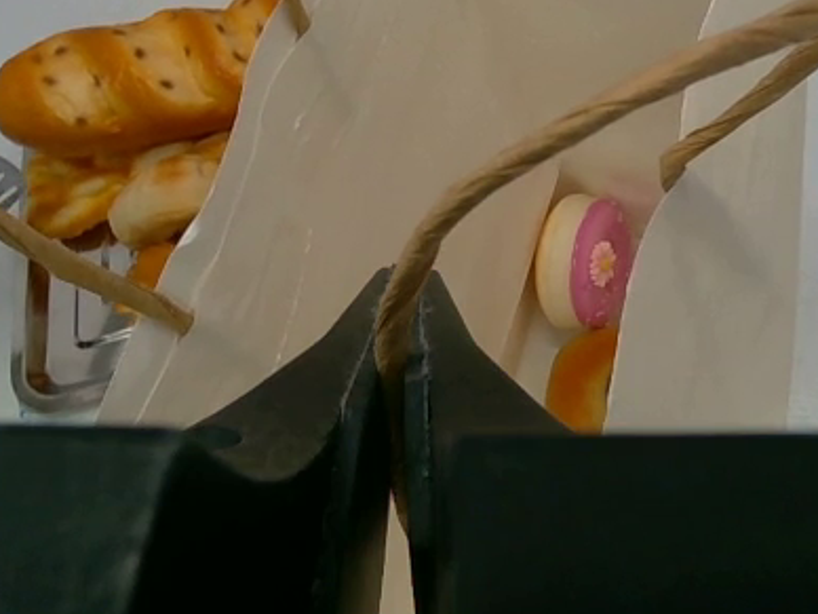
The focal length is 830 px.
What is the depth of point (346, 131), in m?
0.226
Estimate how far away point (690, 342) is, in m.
0.162
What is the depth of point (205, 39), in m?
0.504
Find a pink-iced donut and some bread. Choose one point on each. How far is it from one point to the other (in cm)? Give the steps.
Pink-iced donut: at (582, 258), depth ≈ 39.3 cm
Bread: at (157, 81), depth ≈ 50.1 cm
Offset in the image plane ≈ 26.0 cm
Depth offset = 50.1 - 39.3 = 10.8 cm
Distance = √(offset in the image plane² + depth offset²) = √(26.0² + 10.8²) = 28.2 cm
